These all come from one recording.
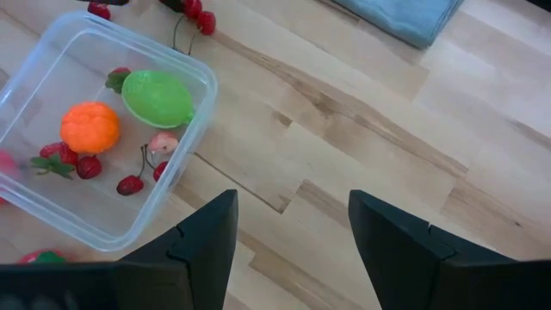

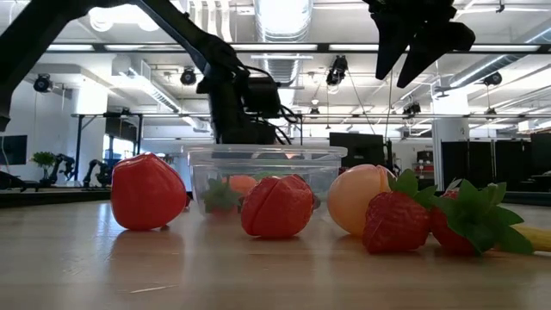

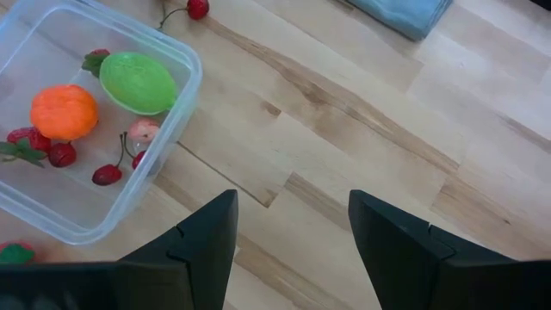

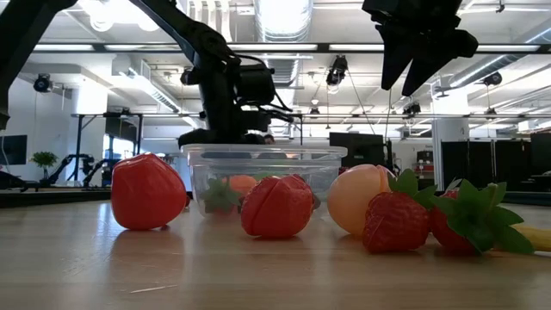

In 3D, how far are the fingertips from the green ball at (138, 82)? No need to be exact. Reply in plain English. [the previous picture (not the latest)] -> Distance from the fingertips to the green ball at (138, 82): 195 mm.
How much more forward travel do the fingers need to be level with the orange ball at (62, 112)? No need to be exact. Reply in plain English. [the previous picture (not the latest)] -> The fingertips would come level with the orange ball at (62, 112) after a forward move of 141 mm.
